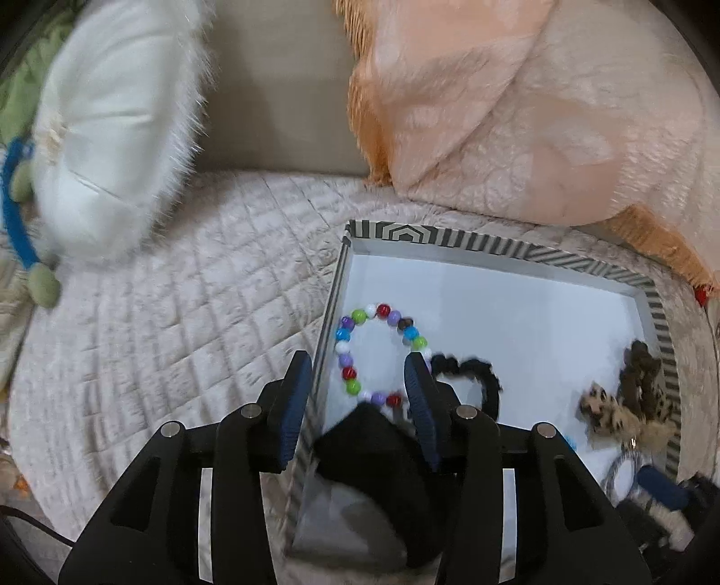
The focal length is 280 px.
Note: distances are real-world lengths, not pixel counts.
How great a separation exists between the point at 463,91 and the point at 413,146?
0.246 ft

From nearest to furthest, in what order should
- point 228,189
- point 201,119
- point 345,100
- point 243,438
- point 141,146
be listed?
point 243,438, point 141,146, point 201,119, point 345,100, point 228,189

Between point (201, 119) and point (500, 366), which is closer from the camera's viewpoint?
point (500, 366)

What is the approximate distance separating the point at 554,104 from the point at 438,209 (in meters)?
0.165

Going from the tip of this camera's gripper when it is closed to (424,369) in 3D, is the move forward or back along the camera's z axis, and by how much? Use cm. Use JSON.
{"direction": "back", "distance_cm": 2.9}

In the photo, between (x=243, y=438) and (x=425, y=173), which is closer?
(x=243, y=438)

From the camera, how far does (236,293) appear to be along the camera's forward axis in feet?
0.713

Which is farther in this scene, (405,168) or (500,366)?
(405,168)

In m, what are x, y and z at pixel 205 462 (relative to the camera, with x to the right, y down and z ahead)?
(-0.046, 0.051, 0.064)

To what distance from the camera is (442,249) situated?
0.678 ft

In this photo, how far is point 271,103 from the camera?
25.7 centimetres

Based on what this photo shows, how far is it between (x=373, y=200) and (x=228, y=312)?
0.176m

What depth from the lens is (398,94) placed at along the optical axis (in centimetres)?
17.6

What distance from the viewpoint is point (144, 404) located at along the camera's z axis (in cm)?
16.5

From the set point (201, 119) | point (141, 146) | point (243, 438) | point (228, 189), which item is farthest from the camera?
point (228, 189)

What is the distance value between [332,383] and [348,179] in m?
0.235

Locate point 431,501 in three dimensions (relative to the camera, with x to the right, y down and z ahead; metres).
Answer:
(0.038, 0.103, 0.107)

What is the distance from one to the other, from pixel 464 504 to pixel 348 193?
0.949ft

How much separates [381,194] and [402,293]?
0.130 meters

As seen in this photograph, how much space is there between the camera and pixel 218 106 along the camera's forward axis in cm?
25.8

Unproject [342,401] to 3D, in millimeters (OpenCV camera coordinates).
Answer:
(-9, 66, 165)

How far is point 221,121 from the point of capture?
0.907 feet

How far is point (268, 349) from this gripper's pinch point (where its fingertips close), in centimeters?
8.8

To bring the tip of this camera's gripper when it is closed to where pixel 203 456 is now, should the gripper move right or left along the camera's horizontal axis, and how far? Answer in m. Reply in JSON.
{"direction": "left", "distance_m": 0.045}

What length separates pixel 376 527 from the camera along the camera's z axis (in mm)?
124

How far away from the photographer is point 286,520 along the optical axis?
102 mm

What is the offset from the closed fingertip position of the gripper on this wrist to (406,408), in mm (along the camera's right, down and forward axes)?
(30, 34, 27)
